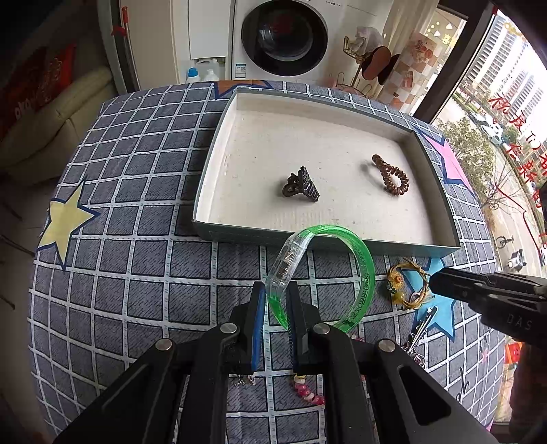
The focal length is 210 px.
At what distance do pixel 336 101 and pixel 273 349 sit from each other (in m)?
0.387

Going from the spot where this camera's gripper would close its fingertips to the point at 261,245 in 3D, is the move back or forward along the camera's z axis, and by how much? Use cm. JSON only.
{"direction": "forward", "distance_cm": 5.9}

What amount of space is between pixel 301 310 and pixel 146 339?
144mm

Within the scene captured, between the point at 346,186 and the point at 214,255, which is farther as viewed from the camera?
the point at 346,186

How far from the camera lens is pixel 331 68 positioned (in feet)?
3.338

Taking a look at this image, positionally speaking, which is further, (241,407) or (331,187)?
(331,187)

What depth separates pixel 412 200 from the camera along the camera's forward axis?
237 millimetres

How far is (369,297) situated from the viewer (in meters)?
0.133

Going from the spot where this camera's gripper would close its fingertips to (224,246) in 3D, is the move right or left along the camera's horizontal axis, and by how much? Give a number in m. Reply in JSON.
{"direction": "left", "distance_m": 0.046}

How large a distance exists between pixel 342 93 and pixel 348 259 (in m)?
0.326

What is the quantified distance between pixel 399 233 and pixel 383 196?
0.049 metres

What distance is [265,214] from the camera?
0.657 feet

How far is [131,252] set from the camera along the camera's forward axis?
6.66 inches

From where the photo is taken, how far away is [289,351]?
15.4 cm

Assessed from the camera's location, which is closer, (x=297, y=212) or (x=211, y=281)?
(x=211, y=281)

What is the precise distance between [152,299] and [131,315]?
2.8cm

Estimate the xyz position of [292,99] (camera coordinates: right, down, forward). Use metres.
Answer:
(0.023, -0.187, 0.250)

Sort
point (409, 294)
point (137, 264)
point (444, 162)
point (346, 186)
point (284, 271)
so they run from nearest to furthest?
point (284, 271) < point (137, 264) < point (409, 294) < point (346, 186) < point (444, 162)

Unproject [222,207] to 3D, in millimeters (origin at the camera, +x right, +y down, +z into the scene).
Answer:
(-51, -25, 199)

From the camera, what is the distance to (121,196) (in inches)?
7.47

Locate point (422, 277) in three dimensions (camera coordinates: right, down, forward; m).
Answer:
(0.163, 0.049, 0.189)

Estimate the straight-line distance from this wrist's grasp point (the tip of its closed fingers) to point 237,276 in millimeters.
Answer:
55

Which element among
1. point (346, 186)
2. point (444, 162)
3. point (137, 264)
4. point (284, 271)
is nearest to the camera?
point (284, 271)

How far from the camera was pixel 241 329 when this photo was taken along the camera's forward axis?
0.253ft

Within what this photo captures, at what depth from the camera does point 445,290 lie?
0.437 ft

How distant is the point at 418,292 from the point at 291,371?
159 mm

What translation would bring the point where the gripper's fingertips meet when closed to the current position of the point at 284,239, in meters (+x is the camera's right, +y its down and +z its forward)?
(0.007, -0.030, 0.041)
